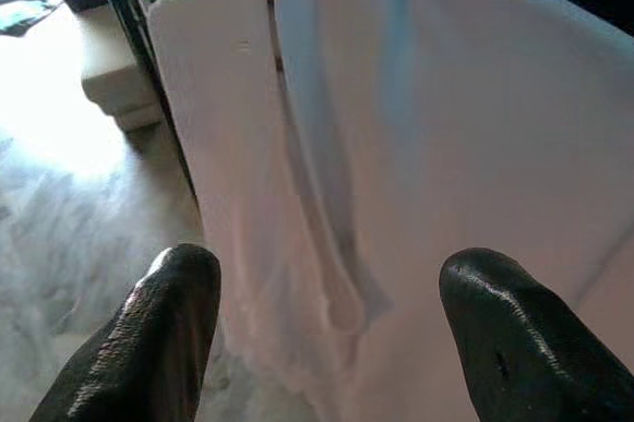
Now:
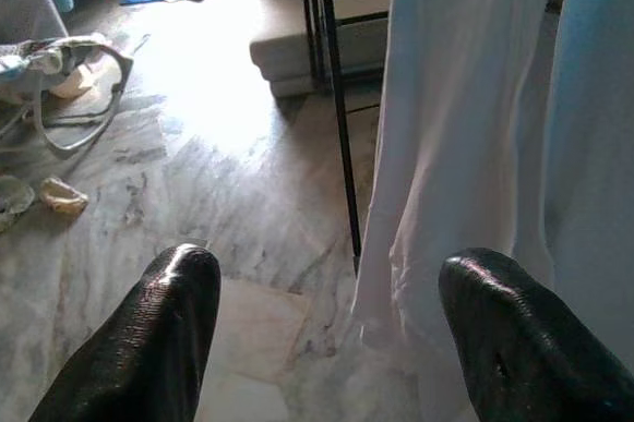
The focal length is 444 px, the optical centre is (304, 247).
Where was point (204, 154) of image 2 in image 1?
[55, 205]
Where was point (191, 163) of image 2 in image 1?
[42, 217]
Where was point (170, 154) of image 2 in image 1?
[16, 212]
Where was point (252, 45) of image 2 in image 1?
[84, 82]
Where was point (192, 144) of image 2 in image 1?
[40, 196]
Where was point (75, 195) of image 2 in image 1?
out of view
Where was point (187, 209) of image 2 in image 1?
[46, 269]
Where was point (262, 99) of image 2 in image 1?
[108, 135]
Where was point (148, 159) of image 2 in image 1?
out of view
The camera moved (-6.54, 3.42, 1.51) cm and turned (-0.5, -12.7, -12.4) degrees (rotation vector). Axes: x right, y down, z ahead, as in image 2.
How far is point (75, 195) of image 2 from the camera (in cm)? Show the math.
Same point in image 1: out of view, so can't triangulate
Depth ~ 122.7 cm
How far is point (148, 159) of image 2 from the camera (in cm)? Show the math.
Same point in image 1: out of view, so can't triangulate
Depth ~ 132.6 cm
